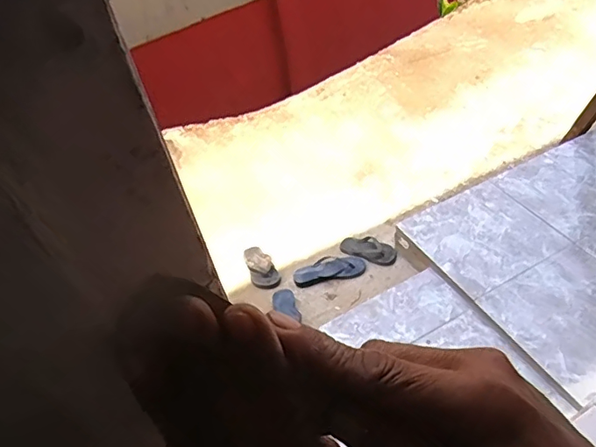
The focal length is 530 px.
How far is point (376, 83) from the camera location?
2.574 metres

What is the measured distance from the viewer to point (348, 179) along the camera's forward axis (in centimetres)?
216.3

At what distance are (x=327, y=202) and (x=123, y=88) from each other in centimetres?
199.9

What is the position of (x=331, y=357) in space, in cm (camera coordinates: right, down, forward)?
(1.4, 5.5, 21.3)

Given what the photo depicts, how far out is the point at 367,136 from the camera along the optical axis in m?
2.253

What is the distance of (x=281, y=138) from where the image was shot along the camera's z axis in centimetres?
234.4

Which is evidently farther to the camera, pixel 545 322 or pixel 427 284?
pixel 427 284

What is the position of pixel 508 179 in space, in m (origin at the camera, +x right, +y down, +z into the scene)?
(0.726, -0.154, 1.740)

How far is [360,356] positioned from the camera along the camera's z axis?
21.5 centimetres

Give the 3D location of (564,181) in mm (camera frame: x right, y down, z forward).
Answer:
(903, -143, 1691)

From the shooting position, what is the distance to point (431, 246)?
1.568 meters

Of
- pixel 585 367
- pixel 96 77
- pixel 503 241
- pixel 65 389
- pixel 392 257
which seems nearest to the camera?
pixel 96 77

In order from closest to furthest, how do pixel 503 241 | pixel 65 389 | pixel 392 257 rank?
pixel 65 389, pixel 503 241, pixel 392 257

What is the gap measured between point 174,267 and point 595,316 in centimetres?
138.7

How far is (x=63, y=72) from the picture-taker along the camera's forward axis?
154 millimetres

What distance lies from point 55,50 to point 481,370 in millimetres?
196

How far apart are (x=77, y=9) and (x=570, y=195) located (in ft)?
5.793

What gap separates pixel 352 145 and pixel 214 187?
597mm

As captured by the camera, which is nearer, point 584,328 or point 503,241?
point 584,328

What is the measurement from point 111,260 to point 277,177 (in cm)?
199.9

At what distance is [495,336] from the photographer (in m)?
1.325

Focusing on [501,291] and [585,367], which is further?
[501,291]

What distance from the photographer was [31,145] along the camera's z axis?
0.162 m
